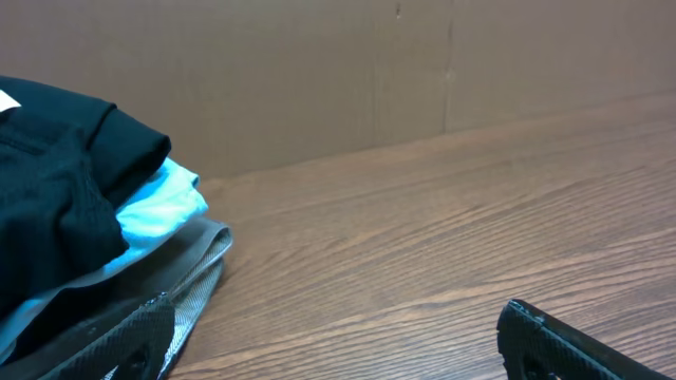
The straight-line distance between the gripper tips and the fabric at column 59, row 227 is 15.8 centimeters.
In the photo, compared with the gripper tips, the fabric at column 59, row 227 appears higher.
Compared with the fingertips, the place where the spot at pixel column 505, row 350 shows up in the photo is lower.
